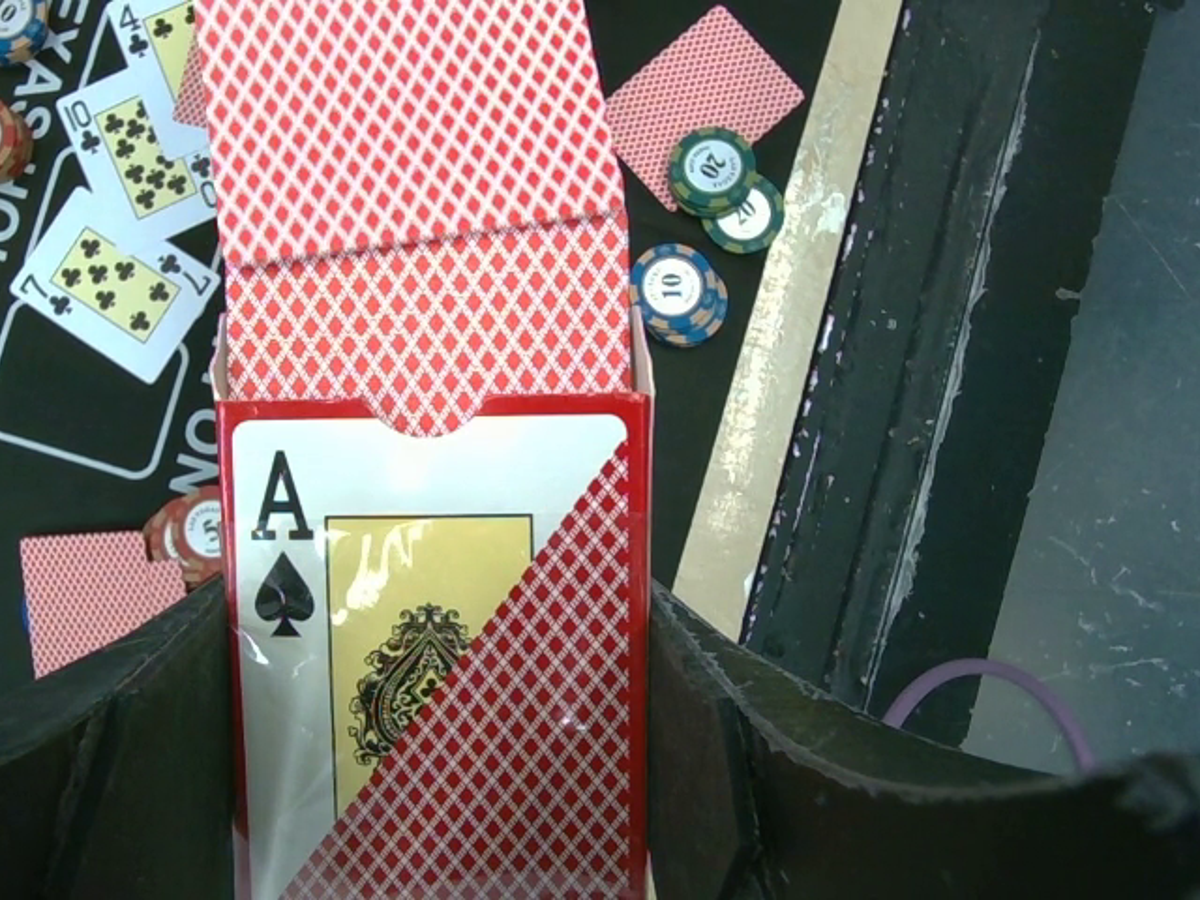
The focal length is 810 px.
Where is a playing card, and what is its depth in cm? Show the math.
Location: (126, 295)
Opposite edges: (44, 236), (186, 331)
Size in the image = √((186 - 44)² + (331 - 236)²) = 171 px
True size ≈ 8.6 cm
Distance from the camera = focal length × true size / size in the image = 810 × 8.6 / 171 = 40.7 cm
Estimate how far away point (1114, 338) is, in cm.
37.3
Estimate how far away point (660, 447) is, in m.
0.384
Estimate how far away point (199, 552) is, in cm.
37.0
